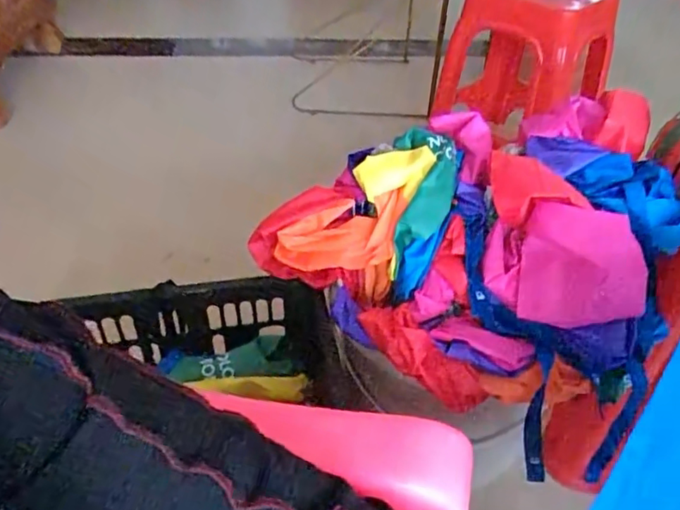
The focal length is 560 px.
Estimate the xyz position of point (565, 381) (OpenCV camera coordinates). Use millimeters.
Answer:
(243, 136, 582)

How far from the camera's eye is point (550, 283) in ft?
1.936

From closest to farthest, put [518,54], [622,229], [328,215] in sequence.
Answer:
1. [622,229]
2. [328,215]
3. [518,54]

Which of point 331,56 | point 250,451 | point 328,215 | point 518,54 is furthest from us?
point 331,56

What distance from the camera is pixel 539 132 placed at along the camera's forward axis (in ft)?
2.227

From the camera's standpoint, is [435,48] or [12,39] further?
[435,48]

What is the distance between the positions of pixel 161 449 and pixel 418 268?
49.1 centimetres

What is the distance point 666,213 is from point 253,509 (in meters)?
0.514

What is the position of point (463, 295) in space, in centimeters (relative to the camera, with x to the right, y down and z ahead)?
(14.5, 4.7, 64.1)

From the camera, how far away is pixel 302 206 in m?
0.752

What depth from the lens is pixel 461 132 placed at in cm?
74.6

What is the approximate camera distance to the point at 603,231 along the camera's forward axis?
0.554m

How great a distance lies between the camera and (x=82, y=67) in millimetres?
1892

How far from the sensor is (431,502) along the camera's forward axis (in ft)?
1.037

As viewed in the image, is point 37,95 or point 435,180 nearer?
point 435,180

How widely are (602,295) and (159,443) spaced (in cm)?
47.1

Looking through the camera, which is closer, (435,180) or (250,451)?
(250,451)

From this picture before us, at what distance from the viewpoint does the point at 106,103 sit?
6.963ft

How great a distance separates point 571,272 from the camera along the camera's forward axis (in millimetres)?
576

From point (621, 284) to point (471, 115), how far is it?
302mm

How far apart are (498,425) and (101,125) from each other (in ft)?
6.217

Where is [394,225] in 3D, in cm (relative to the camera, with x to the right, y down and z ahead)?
(6.9, -3.7, 69.2)
